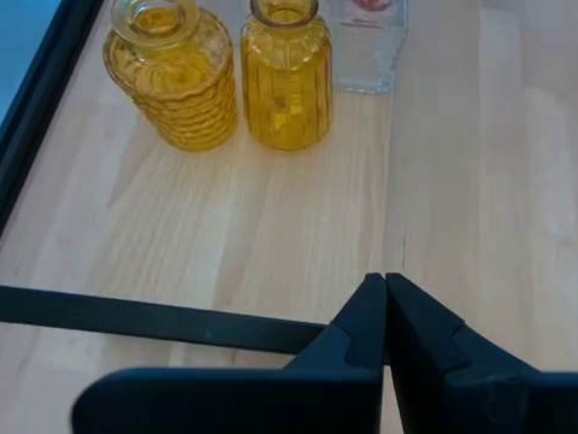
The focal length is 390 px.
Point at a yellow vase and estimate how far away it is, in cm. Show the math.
Pixel: (169, 42)
Edge pixels: (111, 75), (233, 75)
Span in the image = 233 − 111 = 122 px
Actual span ≈ 6.5 cm
Depth = focal length × actual span ÷ span in the image = 390 × 6.5 ÷ 122 = 20.8 cm
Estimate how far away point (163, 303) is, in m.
0.25
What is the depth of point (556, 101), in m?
0.41
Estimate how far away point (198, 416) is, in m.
0.04
